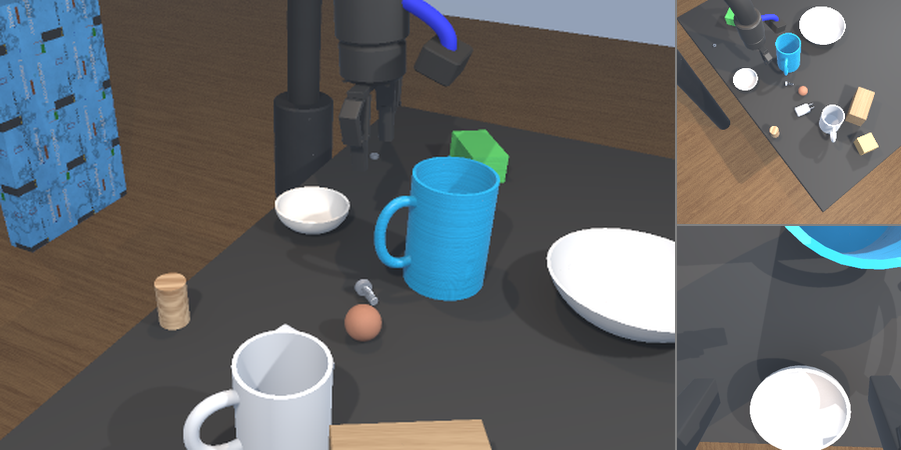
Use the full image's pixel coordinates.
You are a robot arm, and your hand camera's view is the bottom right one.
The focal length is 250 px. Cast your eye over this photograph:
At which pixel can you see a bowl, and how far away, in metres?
(800,409), 0.226 metres

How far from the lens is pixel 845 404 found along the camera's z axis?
0.196 m

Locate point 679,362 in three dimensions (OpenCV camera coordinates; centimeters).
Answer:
(-9.3, 2.1, 22.7)

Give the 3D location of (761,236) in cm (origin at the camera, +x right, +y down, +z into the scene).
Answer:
(-2.0, -7.3, 18.4)

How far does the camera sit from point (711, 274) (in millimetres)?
198

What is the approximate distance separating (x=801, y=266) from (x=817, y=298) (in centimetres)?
2.7

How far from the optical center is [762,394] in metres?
0.212

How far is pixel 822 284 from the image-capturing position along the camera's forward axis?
19.1 cm

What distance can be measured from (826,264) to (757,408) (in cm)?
12.8

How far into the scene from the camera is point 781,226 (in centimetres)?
18.0

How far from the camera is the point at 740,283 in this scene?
0.198 meters

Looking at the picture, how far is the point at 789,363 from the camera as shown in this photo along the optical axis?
21.7cm

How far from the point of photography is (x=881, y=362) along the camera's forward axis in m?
0.208

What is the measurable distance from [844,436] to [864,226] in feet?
0.605
